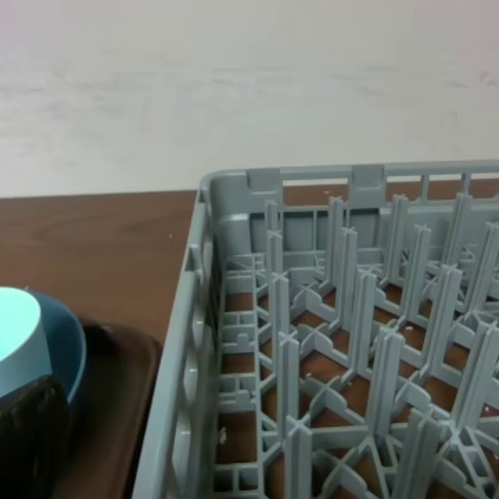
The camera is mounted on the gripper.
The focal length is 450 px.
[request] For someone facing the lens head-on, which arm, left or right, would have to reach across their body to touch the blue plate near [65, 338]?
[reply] left
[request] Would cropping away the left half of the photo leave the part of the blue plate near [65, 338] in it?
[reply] no
